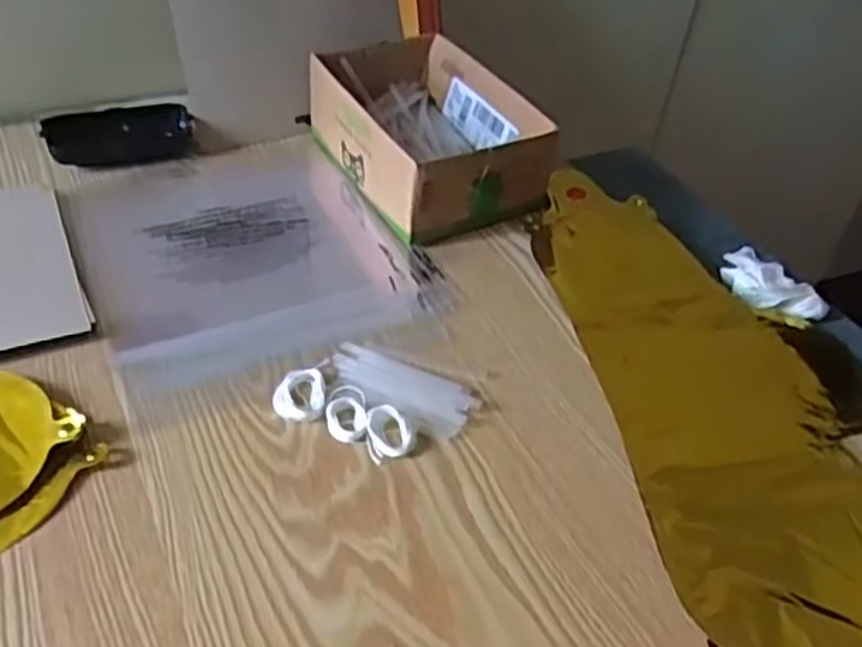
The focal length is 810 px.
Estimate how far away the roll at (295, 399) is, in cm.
47.2
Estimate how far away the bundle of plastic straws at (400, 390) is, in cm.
48.8
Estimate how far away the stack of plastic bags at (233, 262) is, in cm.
58.8
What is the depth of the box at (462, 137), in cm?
64.4
